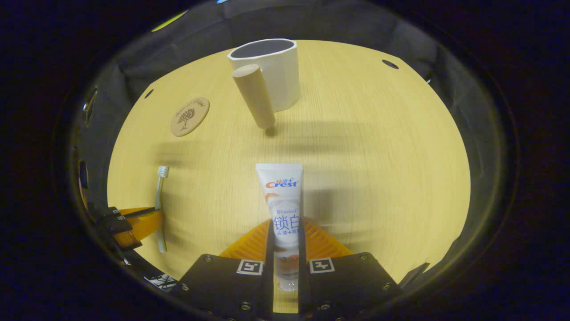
Query: How far back from the lens is the toothpaste at x=283, y=209? Answer in meters.
Result: 0.127
Query: Is the spot at x=299, y=124 nearer the camera than the wooden peg handle at x=254, y=95, or is it the reverse?
Result: wooden peg handle at x=254, y=95
Query: Tell me the distance between the camera and the spot at x=166, y=162. Answer in meters.
Result: 0.178
